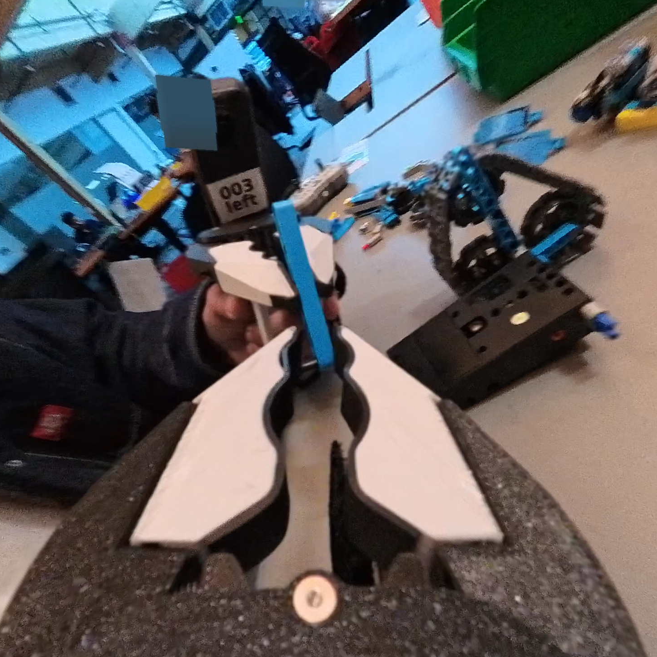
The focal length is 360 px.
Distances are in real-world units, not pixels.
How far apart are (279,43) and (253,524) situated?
11.149 ft

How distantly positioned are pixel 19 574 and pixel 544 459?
0.367 metres

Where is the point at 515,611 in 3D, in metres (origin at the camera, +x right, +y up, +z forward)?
(0.028, -0.042, 0.050)

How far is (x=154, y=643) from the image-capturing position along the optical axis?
42 mm

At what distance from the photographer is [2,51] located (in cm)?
487.5

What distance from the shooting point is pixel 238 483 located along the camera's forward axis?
0.069 m

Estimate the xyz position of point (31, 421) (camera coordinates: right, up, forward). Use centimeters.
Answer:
(-26.6, -8.5, 30.9)

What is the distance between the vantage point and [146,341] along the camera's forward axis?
37.0 cm

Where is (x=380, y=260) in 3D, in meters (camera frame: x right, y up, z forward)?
(0.053, 0.067, 0.396)

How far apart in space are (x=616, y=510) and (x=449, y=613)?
149 millimetres

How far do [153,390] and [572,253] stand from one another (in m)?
0.390

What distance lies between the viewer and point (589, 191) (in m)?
0.231

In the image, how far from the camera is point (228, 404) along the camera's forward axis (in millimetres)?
91

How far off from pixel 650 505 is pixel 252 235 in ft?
0.793

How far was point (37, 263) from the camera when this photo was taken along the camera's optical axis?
1833 millimetres

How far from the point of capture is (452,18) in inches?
22.93

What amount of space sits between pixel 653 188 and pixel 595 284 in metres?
0.087

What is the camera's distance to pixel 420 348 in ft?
0.769
